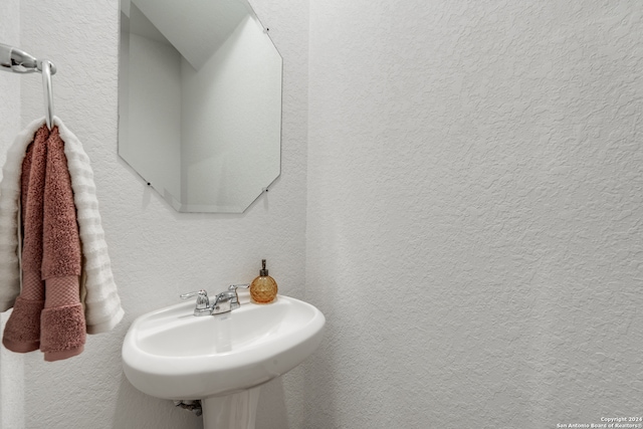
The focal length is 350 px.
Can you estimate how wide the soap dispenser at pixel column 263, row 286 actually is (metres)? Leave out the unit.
0.089
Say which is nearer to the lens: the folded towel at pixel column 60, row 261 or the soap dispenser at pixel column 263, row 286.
folded towel
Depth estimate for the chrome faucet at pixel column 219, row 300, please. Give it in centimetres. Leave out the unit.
110.0
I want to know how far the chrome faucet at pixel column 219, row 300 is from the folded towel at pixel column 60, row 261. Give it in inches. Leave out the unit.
21.1
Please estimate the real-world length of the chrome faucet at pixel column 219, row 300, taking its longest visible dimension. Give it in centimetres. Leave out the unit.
21.7
